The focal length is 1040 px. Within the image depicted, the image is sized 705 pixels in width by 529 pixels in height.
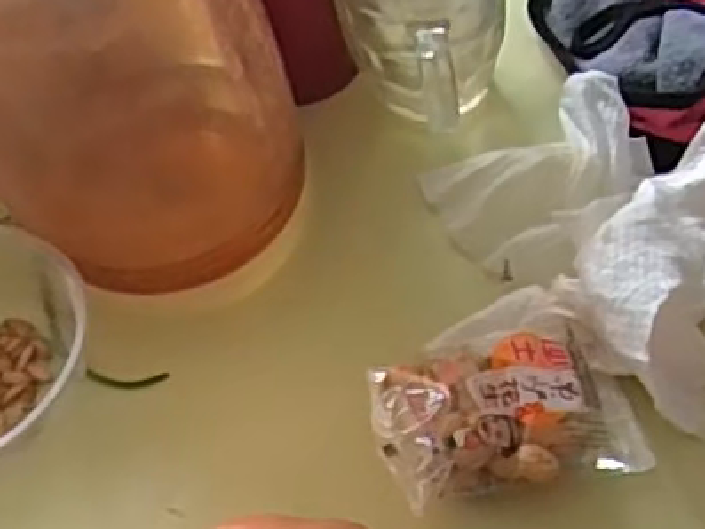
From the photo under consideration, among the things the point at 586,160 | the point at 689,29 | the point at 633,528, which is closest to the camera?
the point at 633,528

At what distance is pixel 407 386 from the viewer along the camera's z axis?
40.8 centimetres

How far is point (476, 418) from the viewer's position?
1.258 ft

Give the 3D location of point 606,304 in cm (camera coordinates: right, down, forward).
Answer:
(9.8, 1.5, 39.3)

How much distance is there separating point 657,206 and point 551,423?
110mm

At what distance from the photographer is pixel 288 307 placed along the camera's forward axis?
1.544 ft

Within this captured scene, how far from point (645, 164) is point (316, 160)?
0.15 metres

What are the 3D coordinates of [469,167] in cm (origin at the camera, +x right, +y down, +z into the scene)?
(5.5, -4.5, 48.2)

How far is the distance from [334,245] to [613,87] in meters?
0.15

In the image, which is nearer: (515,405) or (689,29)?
(515,405)

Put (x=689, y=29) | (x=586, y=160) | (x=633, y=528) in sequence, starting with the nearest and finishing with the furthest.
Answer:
(x=633, y=528) → (x=586, y=160) → (x=689, y=29)

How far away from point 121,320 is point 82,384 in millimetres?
32

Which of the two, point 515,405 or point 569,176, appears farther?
point 569,176

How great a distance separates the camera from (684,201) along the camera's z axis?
1.445 ft

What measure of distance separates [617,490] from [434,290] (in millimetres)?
127

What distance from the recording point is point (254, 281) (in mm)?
476

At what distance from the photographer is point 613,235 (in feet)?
1.35

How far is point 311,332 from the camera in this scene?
18.19 inches

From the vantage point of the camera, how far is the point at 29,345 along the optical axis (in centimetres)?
47.0

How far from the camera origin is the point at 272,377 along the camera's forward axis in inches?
17.84

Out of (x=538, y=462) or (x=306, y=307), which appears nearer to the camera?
(x=538, y=462)

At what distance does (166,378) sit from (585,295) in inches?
7.04

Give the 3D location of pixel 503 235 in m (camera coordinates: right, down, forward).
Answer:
(0.067, -0.013, 0.457)
